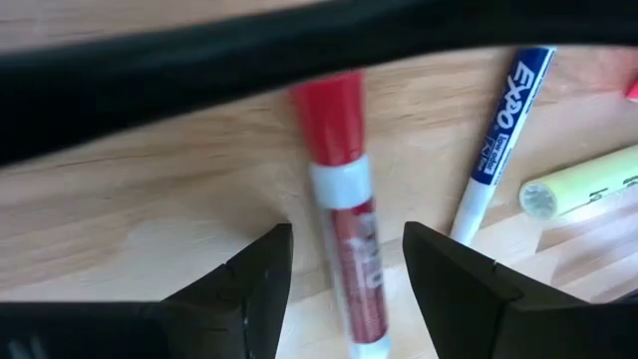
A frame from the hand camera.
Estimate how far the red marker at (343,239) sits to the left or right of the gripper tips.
Left: 4mm.
